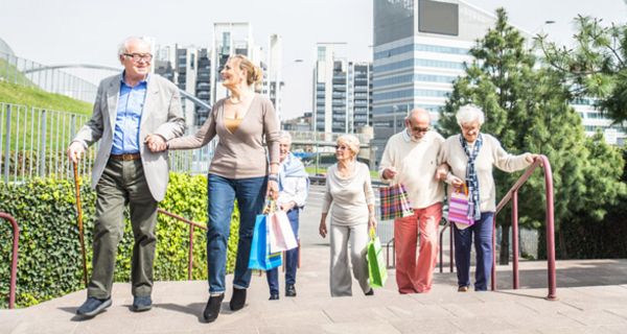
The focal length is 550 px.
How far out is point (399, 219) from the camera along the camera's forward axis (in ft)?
15.2

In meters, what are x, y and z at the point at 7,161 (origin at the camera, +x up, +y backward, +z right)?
(0.06, -6.08, -3.37)

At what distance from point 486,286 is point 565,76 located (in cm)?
458

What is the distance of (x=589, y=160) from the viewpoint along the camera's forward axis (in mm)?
11719

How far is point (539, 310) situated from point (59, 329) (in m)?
2.81

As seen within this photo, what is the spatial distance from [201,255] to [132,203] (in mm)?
5185

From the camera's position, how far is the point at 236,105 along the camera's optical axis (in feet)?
11.5

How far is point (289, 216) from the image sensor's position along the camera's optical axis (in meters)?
5.27

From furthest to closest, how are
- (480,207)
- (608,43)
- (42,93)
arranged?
(42,93) > (608,43) > (480,207)

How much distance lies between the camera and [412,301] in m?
3.67

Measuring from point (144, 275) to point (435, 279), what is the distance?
5.87 meters

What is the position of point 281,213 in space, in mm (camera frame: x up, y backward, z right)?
(-304, -3611, -209)

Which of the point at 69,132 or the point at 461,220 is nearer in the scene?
the point at 461,220

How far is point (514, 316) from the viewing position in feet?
10.8

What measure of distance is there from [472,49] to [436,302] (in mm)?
10452

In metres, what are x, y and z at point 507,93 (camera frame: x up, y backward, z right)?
(1.66, -12.43, 4.36)

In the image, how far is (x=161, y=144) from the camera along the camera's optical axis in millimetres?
3332

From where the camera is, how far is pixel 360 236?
4.56 meters

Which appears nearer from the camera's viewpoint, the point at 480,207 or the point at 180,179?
the point at 480,207

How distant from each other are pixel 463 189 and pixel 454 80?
9083 millimetres

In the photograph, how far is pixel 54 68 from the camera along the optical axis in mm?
23844

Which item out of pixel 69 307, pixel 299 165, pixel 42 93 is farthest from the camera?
pixel 42 93

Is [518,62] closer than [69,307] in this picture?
No
